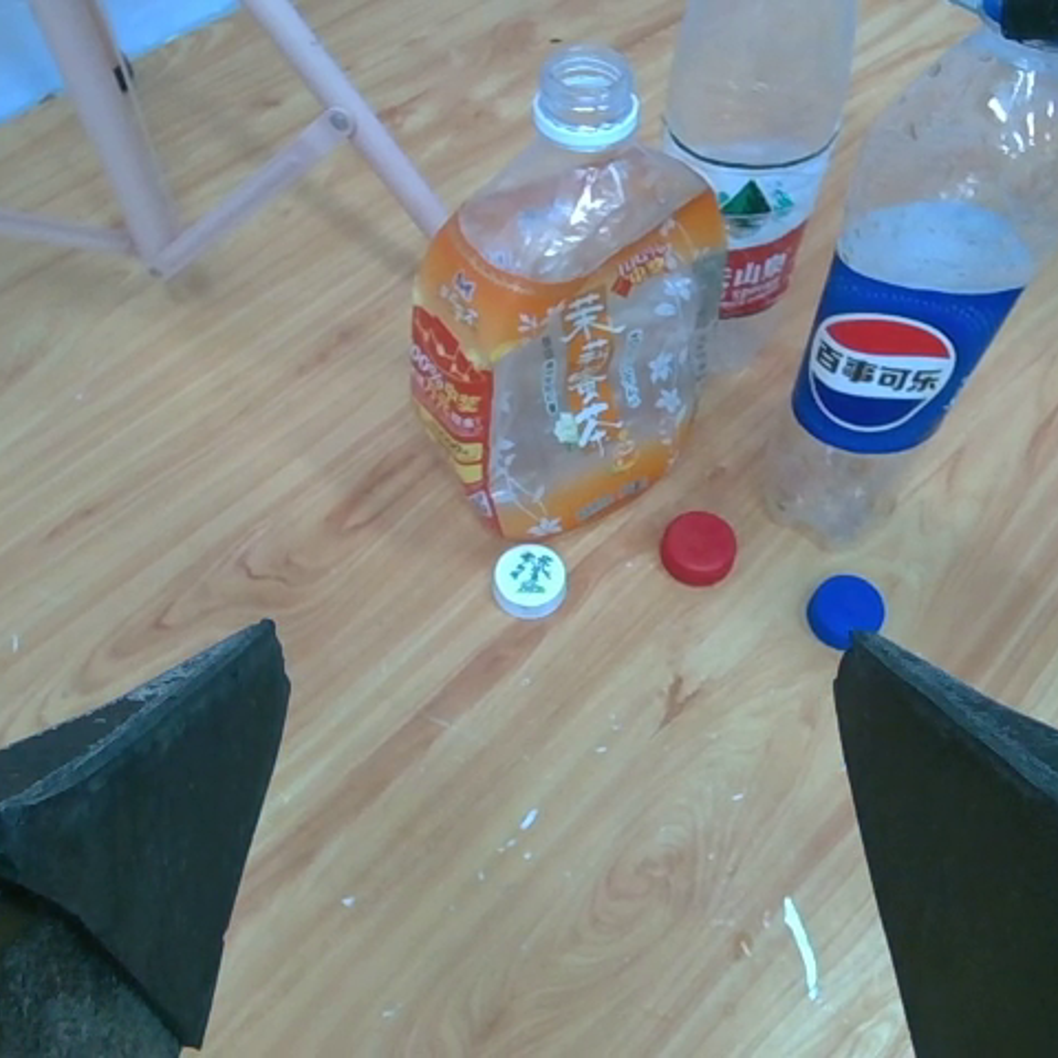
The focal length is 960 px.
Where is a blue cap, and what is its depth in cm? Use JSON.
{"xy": [847, 605], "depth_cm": 39.1}
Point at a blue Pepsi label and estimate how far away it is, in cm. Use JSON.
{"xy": [900, 340], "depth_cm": 31.4}
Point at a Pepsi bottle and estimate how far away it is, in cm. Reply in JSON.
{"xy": [970, 170], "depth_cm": 27.0}
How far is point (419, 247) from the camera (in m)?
0.50
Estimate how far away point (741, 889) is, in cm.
34.4
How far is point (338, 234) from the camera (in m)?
0.50
